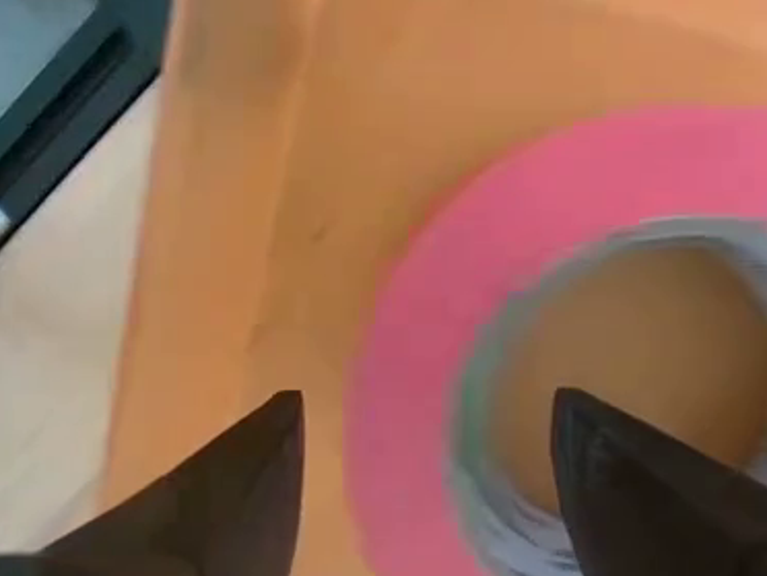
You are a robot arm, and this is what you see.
What would it take, sideways and vertically, for the arm to point at the pink tape roll in inches? Reply in plain English.
Answer: You'd go 1.8 in right and 1.6 in up.
What forward distance along the tool axis separates the fingertips from the pink tape roll in inches? Reply in plain English.
Answer: Still 0.3 in.
